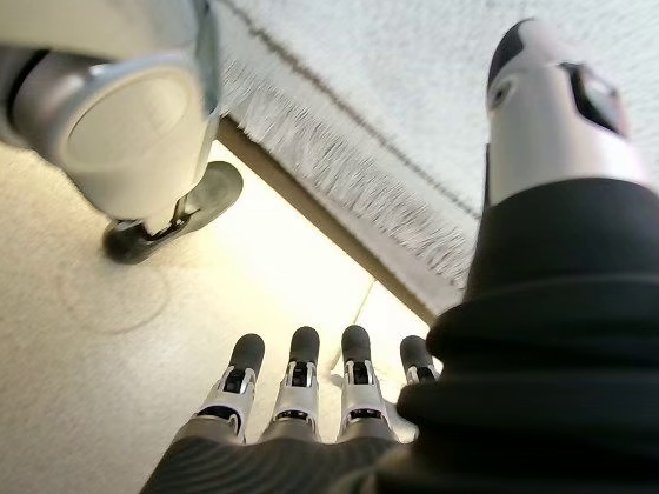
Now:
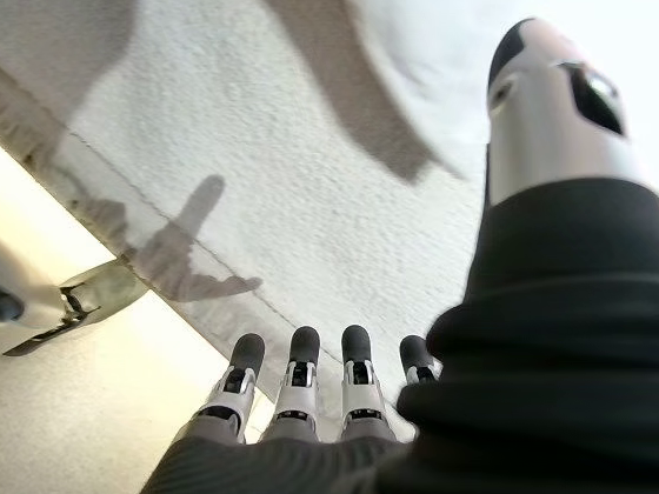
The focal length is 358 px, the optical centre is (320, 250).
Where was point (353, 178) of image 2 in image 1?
out of view
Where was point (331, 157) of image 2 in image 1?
out of view
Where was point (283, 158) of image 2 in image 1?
out of view
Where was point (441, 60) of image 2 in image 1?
out of view
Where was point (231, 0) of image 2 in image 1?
out of view
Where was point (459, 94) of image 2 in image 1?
out of view
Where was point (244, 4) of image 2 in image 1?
out of view
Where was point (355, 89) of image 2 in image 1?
out of view
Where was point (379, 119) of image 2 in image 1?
out of view
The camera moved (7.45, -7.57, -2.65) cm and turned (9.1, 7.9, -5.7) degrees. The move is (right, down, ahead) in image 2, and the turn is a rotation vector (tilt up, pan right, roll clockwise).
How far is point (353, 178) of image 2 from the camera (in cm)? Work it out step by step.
In image 1: out of view, so can't triangulate
Estimated depth ≈ 28.6 cm
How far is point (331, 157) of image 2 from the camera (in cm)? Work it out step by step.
In image 1: out of view, so can't triangulate
Estimated depth ≈ 28.2 cm
